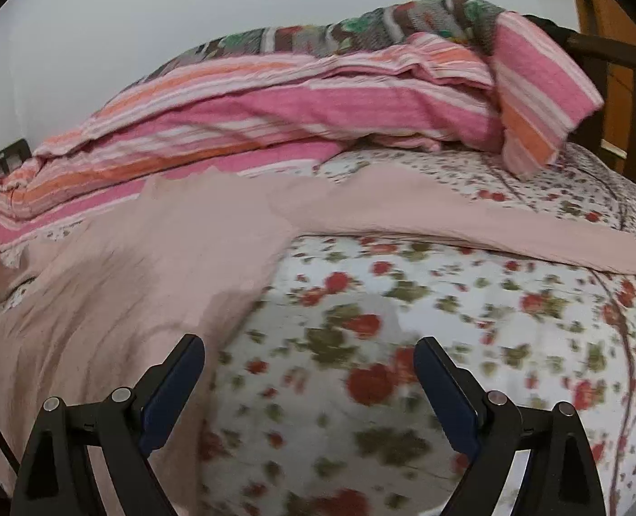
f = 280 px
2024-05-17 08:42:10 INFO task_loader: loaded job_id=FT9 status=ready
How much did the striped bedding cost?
I can't tell its price from what I see.

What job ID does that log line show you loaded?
FT9

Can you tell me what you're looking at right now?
I see a bed with a floral sheet, a pale pink long-sleeved garment spread across it, and striped and patterned bedding bunched up behind, with my two gripper fingers in front.

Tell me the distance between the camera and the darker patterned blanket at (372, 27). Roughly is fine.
About 43 cm

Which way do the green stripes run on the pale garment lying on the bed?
The garment has no green stripes; it's plain pale pink.

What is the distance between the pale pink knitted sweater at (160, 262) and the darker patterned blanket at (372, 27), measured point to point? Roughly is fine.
About 59 cm

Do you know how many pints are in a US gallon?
There are 8 US pints in a US gallon.

